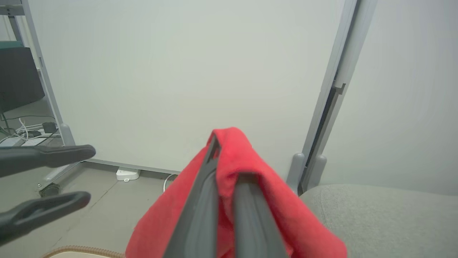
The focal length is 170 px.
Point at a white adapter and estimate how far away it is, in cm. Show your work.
Position in the image: (127, 174)
Edge pixels: (116, 173), (139, 176)
Size in pixels = sqrt((139 - 116)^2 + (176 - 173)^2) = 23 px
True size ≈ 10.2 cm
Distance from the camera = focal length * true size / size in pixels = 170 * 10.2 / 23 = 75.4 cm
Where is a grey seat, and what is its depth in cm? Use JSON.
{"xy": [390, 222], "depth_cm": 26.2}
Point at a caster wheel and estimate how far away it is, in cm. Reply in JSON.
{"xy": [51, 190], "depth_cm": 65.7}
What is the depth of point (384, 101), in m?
0.523
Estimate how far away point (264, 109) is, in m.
0.584
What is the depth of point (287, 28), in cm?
47.5
